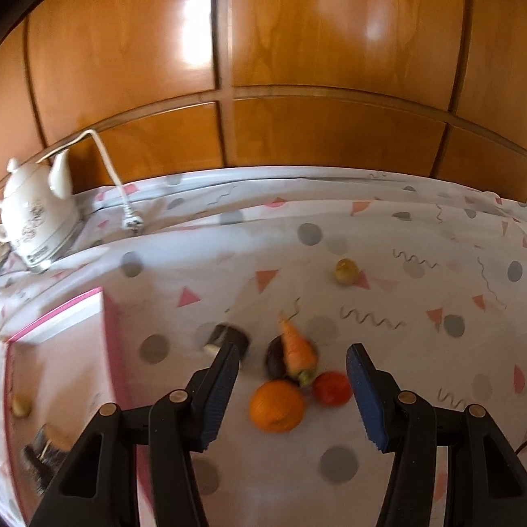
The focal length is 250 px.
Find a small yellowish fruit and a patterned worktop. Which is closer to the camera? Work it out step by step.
Small yellowish fruit: at (346, 270), depth ≈ 25.2 cm
Patterned worktop: at (400, 351), depth ≈ 21.2 cm
Comparison: 21.2 < 25.2
Closer to the camera: patterned worktop
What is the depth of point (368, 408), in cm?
7.9
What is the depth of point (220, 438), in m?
0.157
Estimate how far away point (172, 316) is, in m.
0.223
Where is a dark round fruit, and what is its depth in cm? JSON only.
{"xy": [274, 361], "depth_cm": 18.3}
